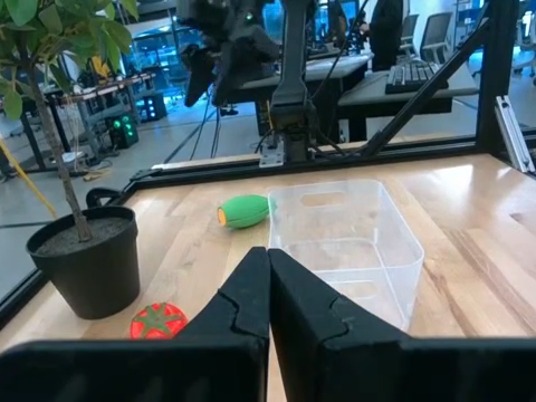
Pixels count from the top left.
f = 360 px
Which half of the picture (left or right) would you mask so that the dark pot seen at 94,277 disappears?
left

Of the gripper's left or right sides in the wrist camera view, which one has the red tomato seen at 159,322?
left

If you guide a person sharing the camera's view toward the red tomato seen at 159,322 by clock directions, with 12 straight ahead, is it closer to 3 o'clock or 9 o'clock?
9 o'clock

